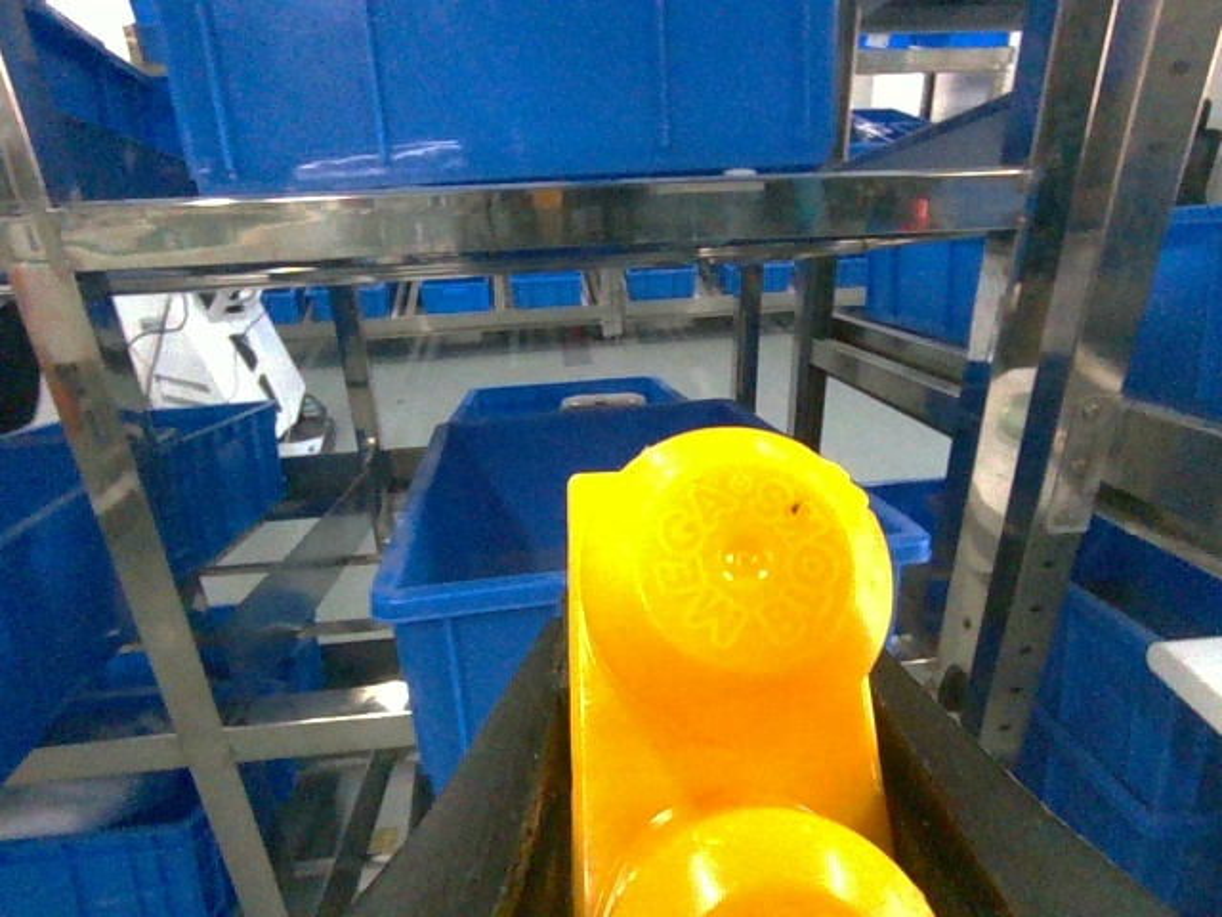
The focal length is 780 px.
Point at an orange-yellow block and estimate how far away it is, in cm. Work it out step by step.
Position in the image: (732, 568)
Opposite edges: (572, 678), (868, 671)
Size in pixels = √((868 - 572)² + (678 - 671)²) = 296 px
Actual size ≈ 2.7 cm
Depth = focal length · actual size / size in pixels = 780 · 2.7 / 296 = 7.1 cm
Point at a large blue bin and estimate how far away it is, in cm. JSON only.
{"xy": [451, 597], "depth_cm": 45.4}
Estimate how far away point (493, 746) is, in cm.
6.7
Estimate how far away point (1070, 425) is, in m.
0.626
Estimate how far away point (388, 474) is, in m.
1.314
